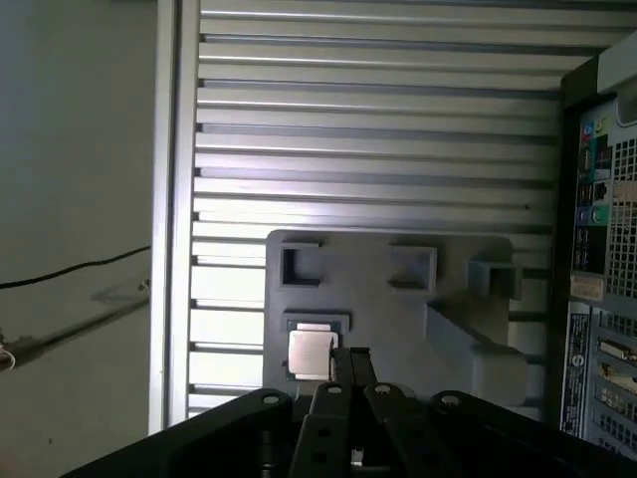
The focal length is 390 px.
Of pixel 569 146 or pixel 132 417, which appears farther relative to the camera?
pixel 132 417

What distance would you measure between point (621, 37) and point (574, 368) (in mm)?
291

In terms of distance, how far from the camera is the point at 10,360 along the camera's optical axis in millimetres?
447

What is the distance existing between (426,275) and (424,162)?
0.103 meters

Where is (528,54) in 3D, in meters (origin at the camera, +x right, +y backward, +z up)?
(0.184, -0.343, 0.167)

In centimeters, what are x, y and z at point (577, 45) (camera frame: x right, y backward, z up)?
(22.7, -34.1, 17.4)

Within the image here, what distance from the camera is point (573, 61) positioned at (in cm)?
34.1

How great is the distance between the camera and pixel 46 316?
3.960 ft

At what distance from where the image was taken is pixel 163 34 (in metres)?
0.349

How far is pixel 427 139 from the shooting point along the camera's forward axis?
1.143 feet

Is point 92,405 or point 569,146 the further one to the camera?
point 92,405

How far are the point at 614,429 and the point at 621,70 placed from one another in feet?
0.874

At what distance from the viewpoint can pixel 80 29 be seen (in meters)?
1.184

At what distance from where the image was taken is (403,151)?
349mm

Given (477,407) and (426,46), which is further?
(426,46)

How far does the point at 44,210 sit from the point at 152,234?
110.1cm

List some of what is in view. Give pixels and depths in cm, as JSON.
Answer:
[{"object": "grey fixture", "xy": [398, 319], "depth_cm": 34.9}, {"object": "cpu", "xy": [310, 351], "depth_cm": 33.6}]

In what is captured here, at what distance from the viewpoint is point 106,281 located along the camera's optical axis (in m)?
1.206
